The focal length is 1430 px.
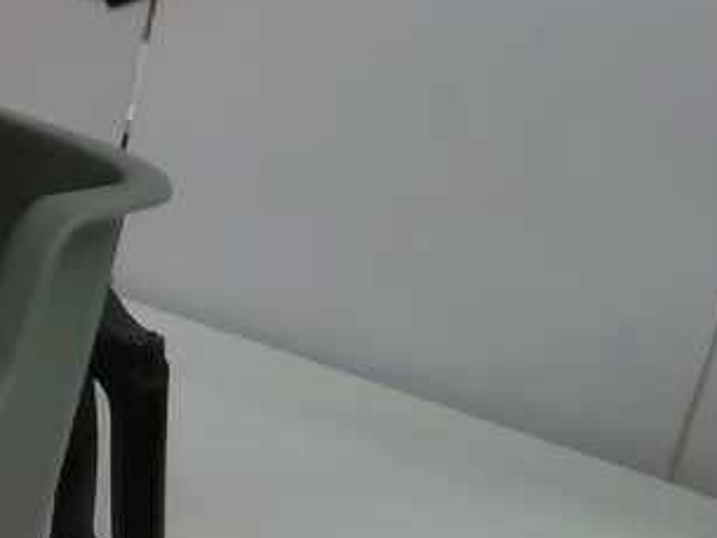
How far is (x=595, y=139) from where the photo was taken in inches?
33.07

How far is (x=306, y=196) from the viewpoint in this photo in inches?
34.73

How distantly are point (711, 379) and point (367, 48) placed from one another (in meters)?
0.284

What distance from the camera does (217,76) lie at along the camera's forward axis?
34.61 inches

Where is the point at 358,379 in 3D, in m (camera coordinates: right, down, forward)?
(0.000, 0.067, 0.868)

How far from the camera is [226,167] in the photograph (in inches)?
35.01

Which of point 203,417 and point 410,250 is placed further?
point 410,250

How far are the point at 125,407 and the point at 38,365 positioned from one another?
21.1cm

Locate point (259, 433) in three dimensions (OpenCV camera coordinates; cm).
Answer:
(-5.1, 8.4, 73.1)

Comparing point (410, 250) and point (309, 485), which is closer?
point (309, 485)

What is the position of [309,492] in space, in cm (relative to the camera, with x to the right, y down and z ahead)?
(-2.3, 10.6, 67.2)

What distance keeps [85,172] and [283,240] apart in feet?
1.915

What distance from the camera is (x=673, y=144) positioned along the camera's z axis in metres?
0.831

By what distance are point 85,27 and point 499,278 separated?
28.4cm

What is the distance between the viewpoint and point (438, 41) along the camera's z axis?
0.848 m

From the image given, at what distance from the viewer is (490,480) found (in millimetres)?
753

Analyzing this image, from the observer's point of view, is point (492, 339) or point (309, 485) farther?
point (492, 339)

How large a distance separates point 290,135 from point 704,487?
33.0 centimetres

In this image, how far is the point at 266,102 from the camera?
2.873 feet

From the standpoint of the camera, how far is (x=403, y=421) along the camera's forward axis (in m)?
0.814

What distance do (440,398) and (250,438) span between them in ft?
0.639
